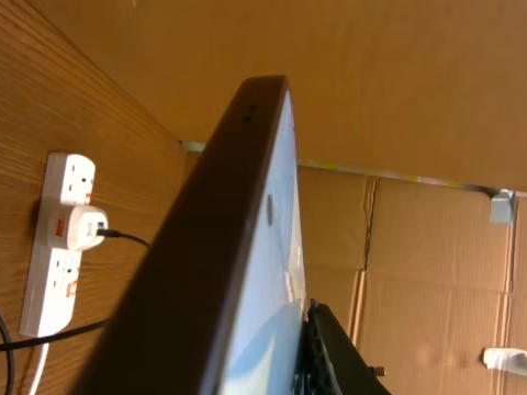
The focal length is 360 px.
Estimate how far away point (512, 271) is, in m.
0.736
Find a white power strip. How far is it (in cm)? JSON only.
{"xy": [55, 262], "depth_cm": 39.1}
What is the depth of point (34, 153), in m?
0.372
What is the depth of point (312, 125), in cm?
55.3
